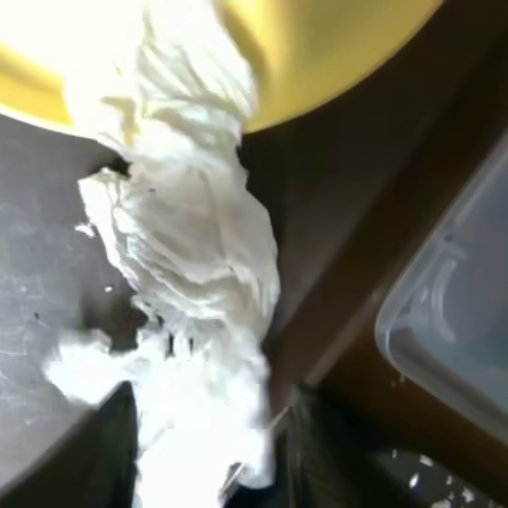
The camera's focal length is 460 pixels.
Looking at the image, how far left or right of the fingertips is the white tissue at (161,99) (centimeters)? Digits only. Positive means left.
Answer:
1.2
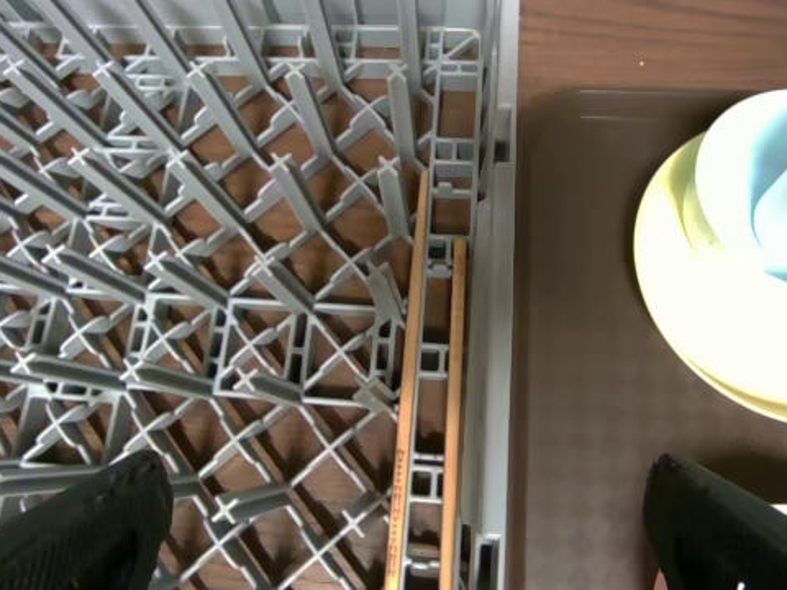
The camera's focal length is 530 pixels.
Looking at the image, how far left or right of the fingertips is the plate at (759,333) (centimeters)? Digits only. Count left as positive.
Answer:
-20.8
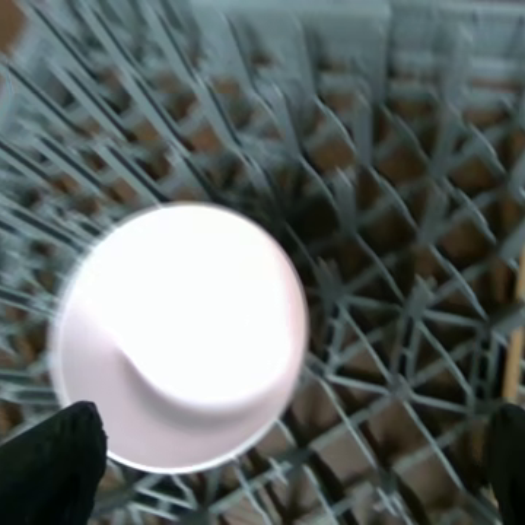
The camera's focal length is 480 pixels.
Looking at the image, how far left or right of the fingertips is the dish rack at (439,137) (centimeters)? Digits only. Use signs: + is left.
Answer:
-11.2
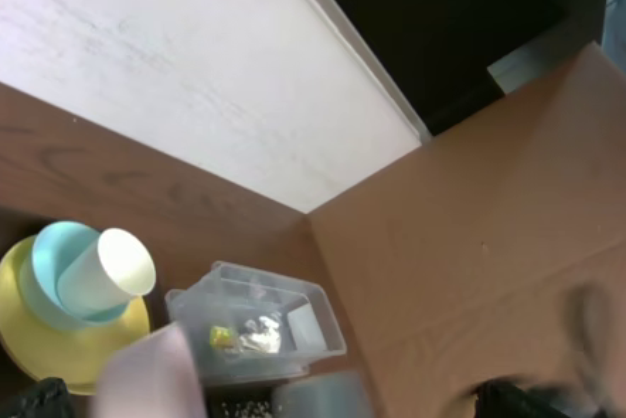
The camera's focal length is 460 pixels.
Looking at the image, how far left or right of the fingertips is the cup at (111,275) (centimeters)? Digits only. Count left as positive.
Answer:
15.5
